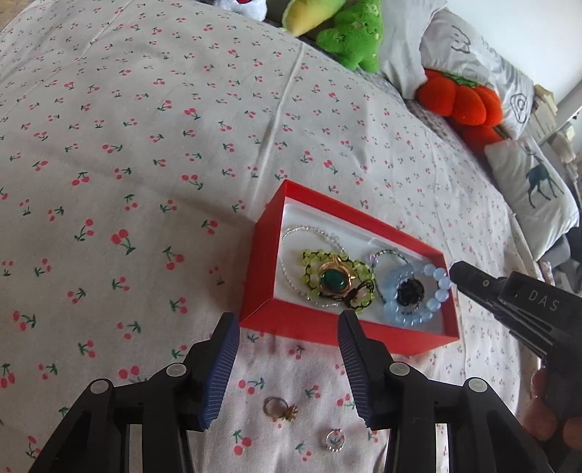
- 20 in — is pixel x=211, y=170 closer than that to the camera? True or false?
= True.
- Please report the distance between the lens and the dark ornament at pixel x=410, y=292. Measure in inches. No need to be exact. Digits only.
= 8
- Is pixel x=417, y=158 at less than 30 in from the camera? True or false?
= True.
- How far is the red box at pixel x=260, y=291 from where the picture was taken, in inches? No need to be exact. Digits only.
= 6
